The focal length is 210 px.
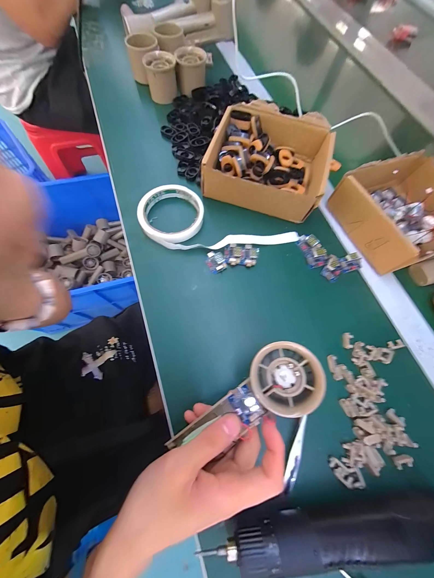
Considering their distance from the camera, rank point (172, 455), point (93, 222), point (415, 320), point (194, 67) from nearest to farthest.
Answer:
1. point (172, 455)
2. point (415, 320)
3. point (194, 67)
4. point (93, 222)

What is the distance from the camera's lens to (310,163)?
1.180 ft

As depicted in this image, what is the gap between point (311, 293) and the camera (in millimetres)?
282

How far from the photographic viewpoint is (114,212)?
0.955 metres

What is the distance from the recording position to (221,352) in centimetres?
27.1

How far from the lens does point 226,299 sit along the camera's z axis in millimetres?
284

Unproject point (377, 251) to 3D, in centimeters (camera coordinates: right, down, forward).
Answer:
(21.6, -5.1, 27.9)

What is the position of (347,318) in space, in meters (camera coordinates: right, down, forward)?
(0.169, 0.038, 0.269)

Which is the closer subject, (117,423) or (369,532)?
(369,532)

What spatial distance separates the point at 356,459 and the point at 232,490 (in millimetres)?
146

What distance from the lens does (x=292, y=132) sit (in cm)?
33.0

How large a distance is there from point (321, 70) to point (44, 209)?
1.561 metres

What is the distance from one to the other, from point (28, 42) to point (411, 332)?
41.43 inches

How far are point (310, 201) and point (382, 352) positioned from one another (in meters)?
0.212

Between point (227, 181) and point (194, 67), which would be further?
point (194, 67)

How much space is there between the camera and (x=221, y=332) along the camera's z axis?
27.6cm

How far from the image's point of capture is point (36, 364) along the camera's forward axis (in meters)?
0.349

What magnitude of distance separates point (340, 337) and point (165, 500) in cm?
23.9

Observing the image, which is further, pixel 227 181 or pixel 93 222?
pixel 93 222

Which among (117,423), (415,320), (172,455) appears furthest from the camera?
(117,423)

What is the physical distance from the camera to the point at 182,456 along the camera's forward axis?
160 mm

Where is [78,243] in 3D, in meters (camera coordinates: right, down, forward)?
(-0.590, -0.193, 0.884)

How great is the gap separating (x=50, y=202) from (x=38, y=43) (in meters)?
0.470
